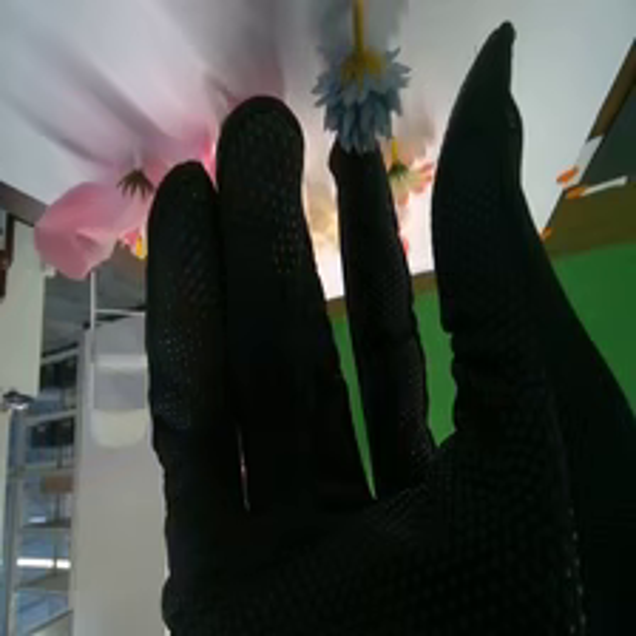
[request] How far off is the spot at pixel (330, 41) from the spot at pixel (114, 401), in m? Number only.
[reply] 2.977
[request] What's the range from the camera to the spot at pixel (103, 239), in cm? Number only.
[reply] 13.9
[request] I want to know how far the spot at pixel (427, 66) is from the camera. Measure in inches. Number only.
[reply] 5.5
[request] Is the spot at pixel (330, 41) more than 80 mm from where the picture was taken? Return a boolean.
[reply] True
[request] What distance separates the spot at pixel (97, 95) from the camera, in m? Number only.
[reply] 0.136
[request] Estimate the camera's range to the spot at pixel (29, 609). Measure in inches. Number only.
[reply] 132.0
